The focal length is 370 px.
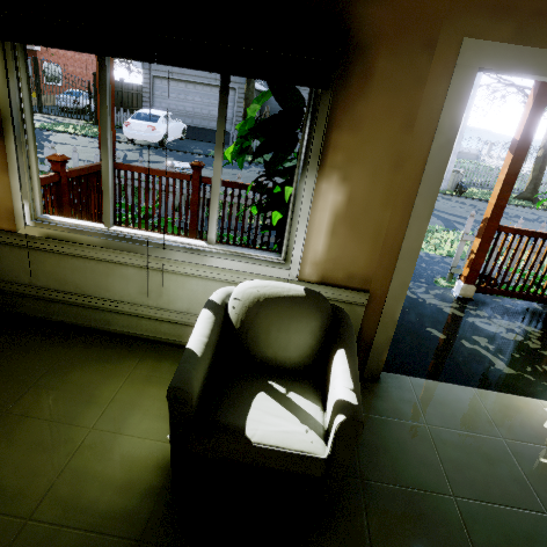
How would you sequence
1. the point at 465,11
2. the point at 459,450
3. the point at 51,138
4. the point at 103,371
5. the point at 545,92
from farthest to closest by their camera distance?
1. the point at 51,138
2. the point at 545,92
3. the point at 103,371
4. the point at 459,450
5. the point at 465,11

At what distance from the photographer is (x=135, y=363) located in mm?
2597

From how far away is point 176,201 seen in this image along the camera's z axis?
7796 millimetres

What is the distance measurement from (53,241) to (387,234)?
2286 millimetres

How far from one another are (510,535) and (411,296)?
2.72 metres

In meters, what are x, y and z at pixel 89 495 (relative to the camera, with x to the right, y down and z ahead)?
(-0.85, 1.03, 1.74)

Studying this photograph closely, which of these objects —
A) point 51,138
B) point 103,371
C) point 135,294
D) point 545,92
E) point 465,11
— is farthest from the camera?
point 51,138

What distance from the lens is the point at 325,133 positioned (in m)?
2.18

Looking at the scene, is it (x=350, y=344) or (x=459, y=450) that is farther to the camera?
(x=459, y=450)

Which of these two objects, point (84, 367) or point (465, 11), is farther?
point (84, 367)

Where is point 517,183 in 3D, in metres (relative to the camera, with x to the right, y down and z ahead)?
(13.23, -4.90, 20.09)

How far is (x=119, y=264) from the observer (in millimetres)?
2634

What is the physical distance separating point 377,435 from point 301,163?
68.7 inches

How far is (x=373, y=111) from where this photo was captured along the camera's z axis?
2.11 m

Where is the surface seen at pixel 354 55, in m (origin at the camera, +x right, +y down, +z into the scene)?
(0.44, -1.20, 2.01)

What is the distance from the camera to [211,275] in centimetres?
259

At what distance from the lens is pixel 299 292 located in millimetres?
1982

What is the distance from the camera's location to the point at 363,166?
2.23 metres

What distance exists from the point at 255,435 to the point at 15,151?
2258 mm

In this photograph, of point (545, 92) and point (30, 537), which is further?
point (545, 92)

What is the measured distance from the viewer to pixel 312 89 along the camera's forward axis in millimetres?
2124

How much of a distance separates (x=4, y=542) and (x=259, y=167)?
15.4 meters

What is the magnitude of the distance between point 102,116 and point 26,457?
1953mm
